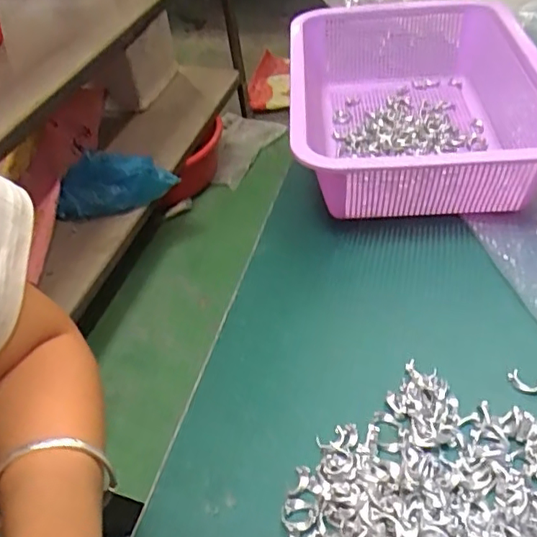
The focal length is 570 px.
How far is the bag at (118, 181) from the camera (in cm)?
132.5
